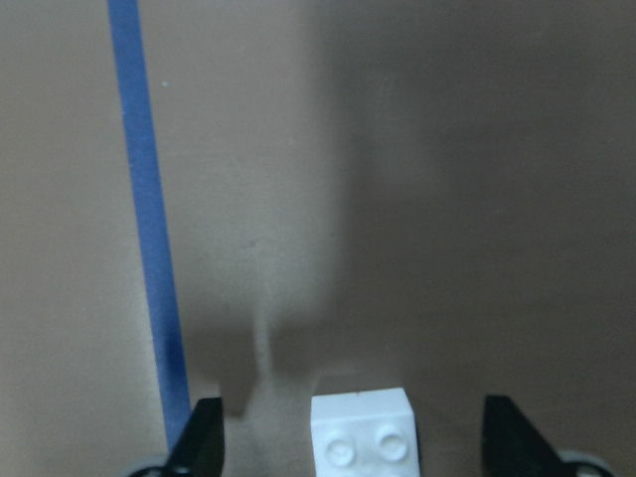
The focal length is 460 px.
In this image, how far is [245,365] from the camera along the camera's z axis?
172 millimetres

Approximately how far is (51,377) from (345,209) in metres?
0.13

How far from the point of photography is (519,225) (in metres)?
0.17

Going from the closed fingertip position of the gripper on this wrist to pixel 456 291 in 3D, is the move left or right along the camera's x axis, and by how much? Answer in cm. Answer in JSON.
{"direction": "right", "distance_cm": 3.7}

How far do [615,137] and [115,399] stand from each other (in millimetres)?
207

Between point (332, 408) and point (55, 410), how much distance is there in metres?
0.11

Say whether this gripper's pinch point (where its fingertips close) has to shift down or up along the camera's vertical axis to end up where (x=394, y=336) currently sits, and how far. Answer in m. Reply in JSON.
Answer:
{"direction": "up", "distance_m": 0.022}

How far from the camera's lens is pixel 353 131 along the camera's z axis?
0.16 meters

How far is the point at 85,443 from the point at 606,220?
8.28 inches

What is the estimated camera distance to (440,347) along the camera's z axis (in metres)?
0.17

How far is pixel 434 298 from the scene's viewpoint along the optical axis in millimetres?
167

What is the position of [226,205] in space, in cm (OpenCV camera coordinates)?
(-3.5, -1.2, 16.7)

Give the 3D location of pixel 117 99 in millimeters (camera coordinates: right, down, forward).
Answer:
(-73, -49, 164)

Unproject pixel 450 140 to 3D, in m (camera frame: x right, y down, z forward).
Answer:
(0.046, -0.035, 0.164)

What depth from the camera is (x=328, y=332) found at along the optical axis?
0.558 feet

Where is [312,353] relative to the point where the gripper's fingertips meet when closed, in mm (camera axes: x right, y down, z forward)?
(-16, -15, 11)

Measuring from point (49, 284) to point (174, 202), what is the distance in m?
0.06

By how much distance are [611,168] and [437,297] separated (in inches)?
3.05

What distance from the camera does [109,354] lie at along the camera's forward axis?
17.2 centimetres

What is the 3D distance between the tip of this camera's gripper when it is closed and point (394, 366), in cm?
2.1

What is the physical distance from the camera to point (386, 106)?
163mm

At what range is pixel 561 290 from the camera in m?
0.17
